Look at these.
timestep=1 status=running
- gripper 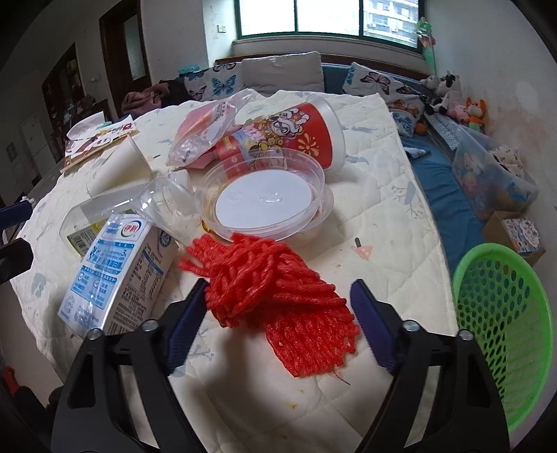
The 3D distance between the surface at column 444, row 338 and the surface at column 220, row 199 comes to 170 mm.
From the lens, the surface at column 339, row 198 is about 210 mm away.
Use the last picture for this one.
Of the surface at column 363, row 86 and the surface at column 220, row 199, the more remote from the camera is the surface at column 363, row 86.
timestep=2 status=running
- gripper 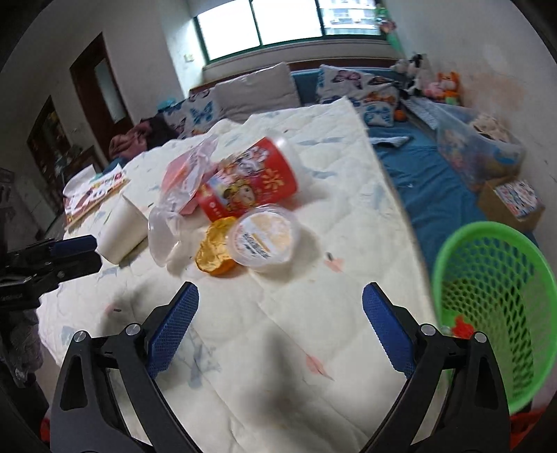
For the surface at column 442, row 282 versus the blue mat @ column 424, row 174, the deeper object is the blue mat @ column 424, row 174.
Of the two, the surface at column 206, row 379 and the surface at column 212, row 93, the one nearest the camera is the surface at column 206, row 379.
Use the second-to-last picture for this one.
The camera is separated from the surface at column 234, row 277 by 97 mm.
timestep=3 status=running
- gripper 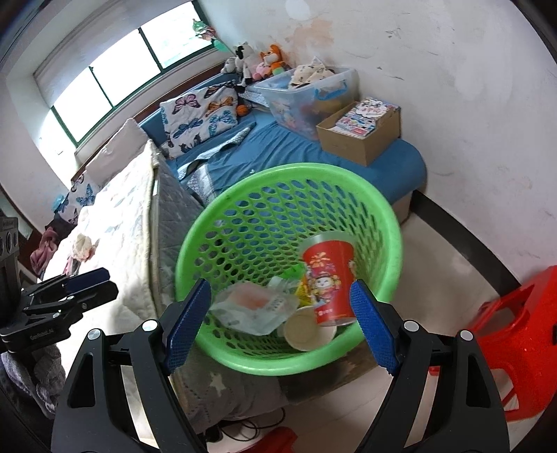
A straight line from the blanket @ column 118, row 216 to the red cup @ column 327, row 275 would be 428 mm long.
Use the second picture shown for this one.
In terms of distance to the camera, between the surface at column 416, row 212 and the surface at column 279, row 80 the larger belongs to the surface at column 279, row 80.
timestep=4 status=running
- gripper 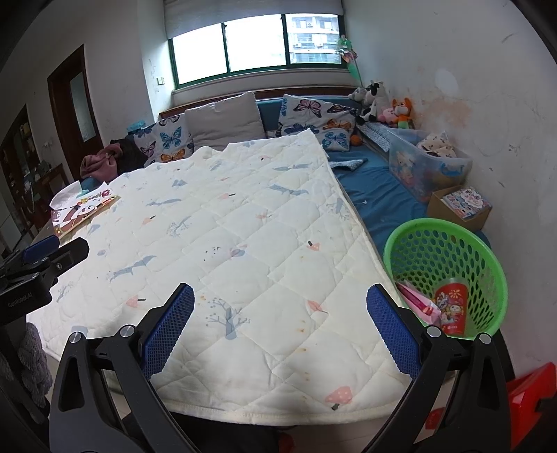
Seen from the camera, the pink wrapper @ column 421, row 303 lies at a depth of 242 mm.
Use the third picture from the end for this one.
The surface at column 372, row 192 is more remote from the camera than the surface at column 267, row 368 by 111 mm.
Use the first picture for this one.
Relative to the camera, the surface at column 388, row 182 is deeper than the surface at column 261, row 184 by 53 mm.
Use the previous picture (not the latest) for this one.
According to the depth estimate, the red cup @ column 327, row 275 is 262 mm from the camera.
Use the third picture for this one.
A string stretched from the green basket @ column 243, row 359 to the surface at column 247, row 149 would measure 964 mm.
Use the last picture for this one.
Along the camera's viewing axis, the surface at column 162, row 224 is 378 mm out.
